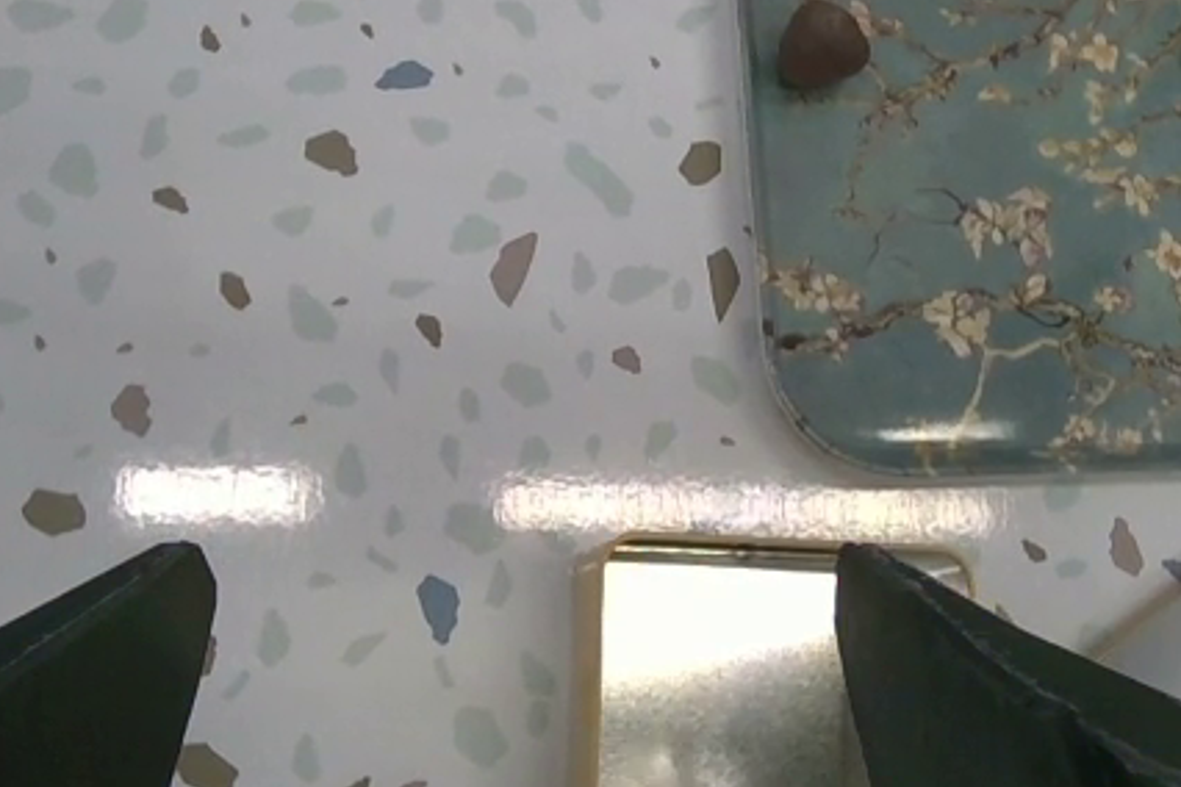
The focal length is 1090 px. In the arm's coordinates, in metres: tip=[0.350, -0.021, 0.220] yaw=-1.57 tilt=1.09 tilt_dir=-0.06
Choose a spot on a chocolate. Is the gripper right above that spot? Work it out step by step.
Chocolate: at (827, 51)
Spot straight below the gripper: (463, 614)
Gap right in the image ≈ 0.120 m
Gap up in the image ≈ 0.193 m
Image right, in the arm's axes = (cos(yaw), sin(yaw)) = (cos(-1.57), sin(-1.57)) = (0.001, -1.000)
Image up, in the arm's axes = (-sin(yaw), cos(yaw)) = (1.000, 0.001)
Move = gap right * image right + gap up * image up = 0.120 * (0.001, -1.000) + 0.193 * (1.000, 0.001) = (0.193, -0.120) m
Target = tip + move = (0.350, -0.021) + (0.193, -0.120) = (0.543, -0.141) m
Distance to move = sqrt(0.193^2 + (-0.120)^2) = 0.227 m
Lined up (within 0.02 m)? 0.227 >= 0.02, so no
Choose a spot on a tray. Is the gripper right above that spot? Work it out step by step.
Tray: at (1032, 264)
Spot straight below the gripper: (463, 614)
Gap right in the image ≈ 0.204 m
Gap up in the image ≈ 0.127 m
Image right, in the arm's axes = (cos(yaw), sin(yaw)) = (cos(-1.57), sin(-1.57)) = (0.001, -1.000)
Image up, in the arm's axes = (-sin(yaw), cos(yaw)) = (1.000, 0.001)
Move = gap right * image right + gap up * image up = 0.204 * (0.001, -1.000) + 0.127 * (1.000, 0.001) = (0.127, -0.204) m
Target = tip + move = (0.350, -0.021) + (0.127, -0.204) = (0.477, -0.225) m
Distance to move = sqrt(0.127^2 + (-0.204)^2) = 0.240 m
Lined up (within 0.02 m)? 0.240 >= 0.02, so no
